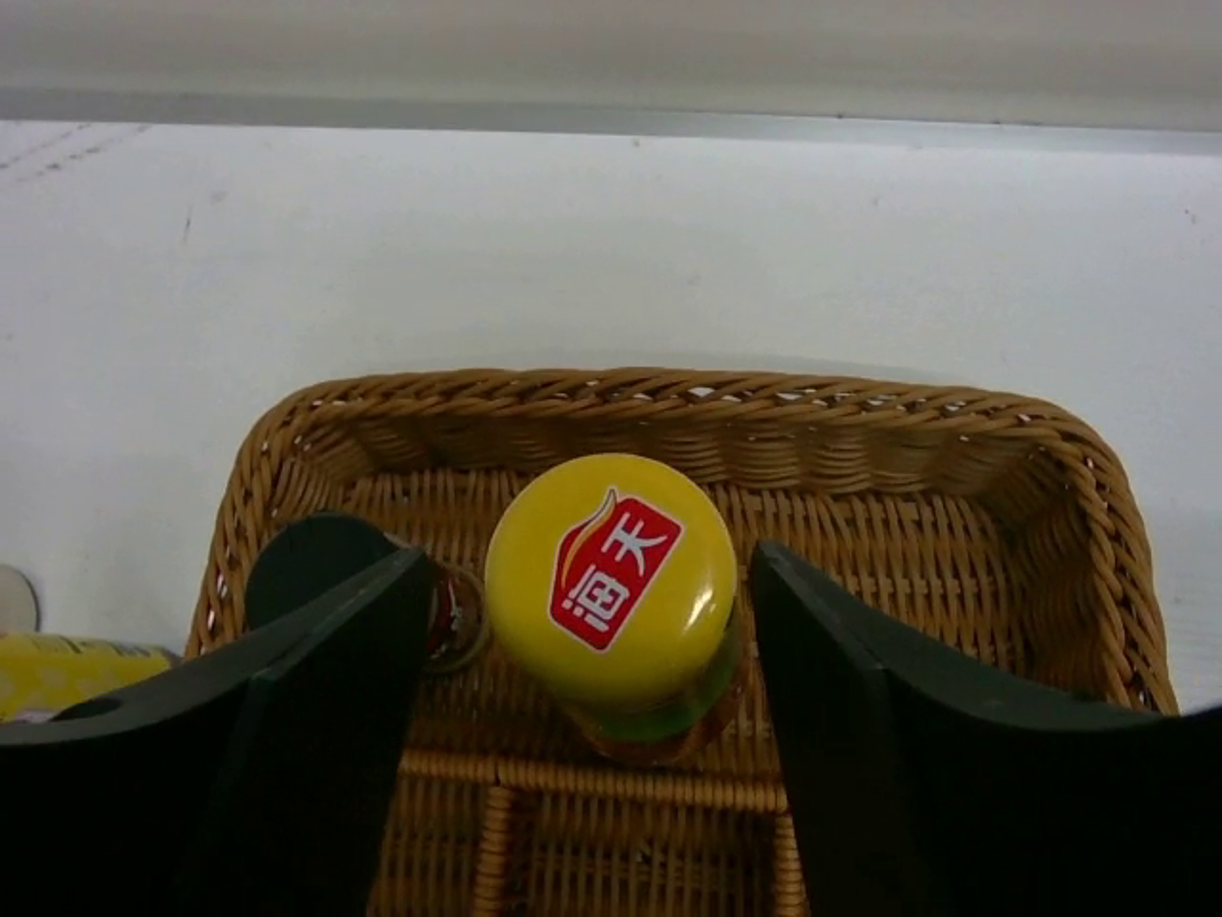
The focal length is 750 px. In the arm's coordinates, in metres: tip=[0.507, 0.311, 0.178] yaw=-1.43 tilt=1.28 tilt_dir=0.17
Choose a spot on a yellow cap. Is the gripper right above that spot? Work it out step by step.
Yellow cap: at (611, 574)
Spot straight below the gripper: (589, 562)
Error right in the image ≈ 0.010 m
Error up in the image ≈ -0.017 m
Image right, in the arm's axes = (cos(yaw), sin(yaw)) = (cos(-1.43), sin(-1.43)) = (0.140, -0.990)
Image up, in the arm's axes = (-sin(yaw), cos(yaw)) = (0.990, 0.140)
Move = error right × image right + error up × image up = 0.010 × (0.140, -0.990) + (-0.017) × (0.990, 0.140) = (-0.015, -0.012) m
Target = tip + move = (0.507, 0.311) + (-0.015, -0.012) = (0.492, 0.299) m
Distance to move = √((-0.015)² + (-0.012)²) = 0.019 m
Lined up (within 0.02 m)? 0.019 < 0.02, so yes
